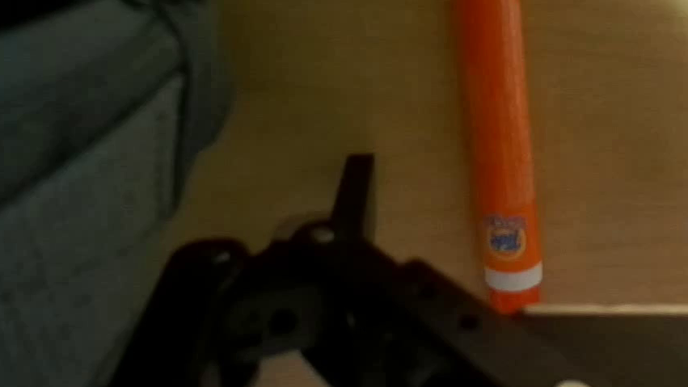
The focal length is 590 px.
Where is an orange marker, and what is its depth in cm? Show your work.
Pixel: (495, 84)
Edge pixels: (461, 102), (527, 97)
Size in the image = sqrt((527 - 461)^2 + (102 - 97)^2) = 66 px
Actual size: about 1.7 cm
Distance = focal length * actual size / size in the image = 590 * 1.7 / 66 = 15.2 cm
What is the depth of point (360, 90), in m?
0.160
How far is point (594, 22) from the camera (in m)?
0.162
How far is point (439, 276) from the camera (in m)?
0.095
